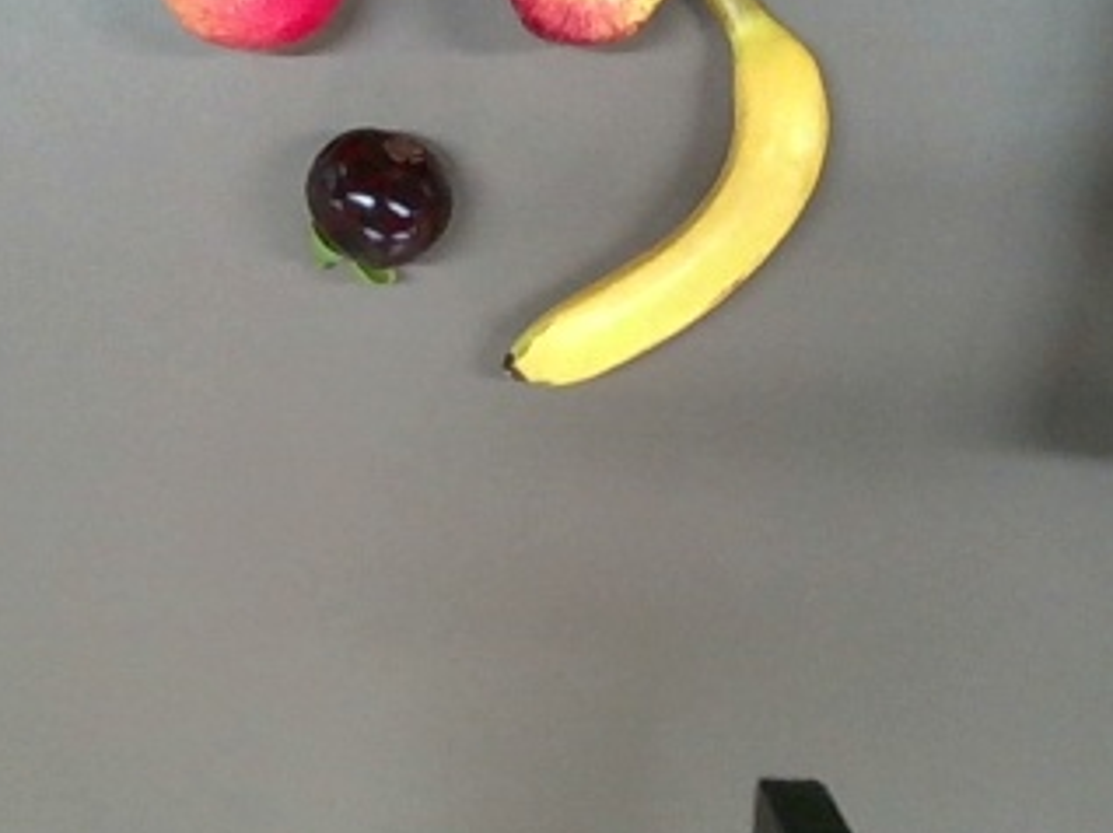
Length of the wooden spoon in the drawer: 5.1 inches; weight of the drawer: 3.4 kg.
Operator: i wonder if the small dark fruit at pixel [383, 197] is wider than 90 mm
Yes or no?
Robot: No.
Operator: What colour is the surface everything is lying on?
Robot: Grey.
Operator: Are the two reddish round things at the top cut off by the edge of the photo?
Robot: Yes, both of them are only partly in view.
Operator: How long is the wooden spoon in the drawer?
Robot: The wooden spoon in the drawer is 5.1 inches long.
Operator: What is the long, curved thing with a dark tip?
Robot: It is a banana.
